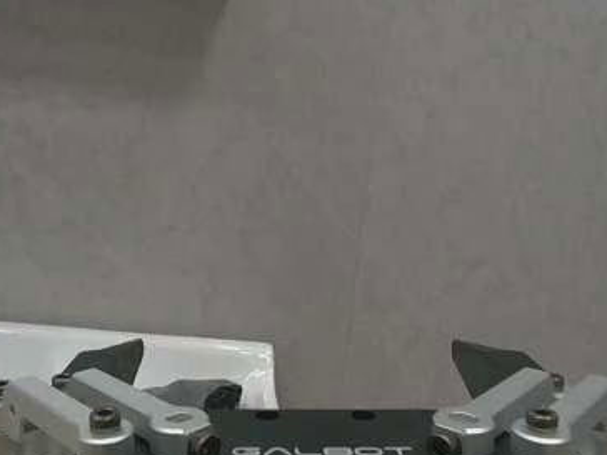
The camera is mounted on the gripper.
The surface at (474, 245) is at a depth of 72.0cm.
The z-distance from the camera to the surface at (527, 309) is 74.0cm.
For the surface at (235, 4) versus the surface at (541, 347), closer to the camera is the surface at (235, 4).
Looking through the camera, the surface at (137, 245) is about 65.8cm away.
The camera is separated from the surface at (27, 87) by 61.4cm.
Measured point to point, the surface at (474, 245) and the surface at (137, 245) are 36.1cm apart.
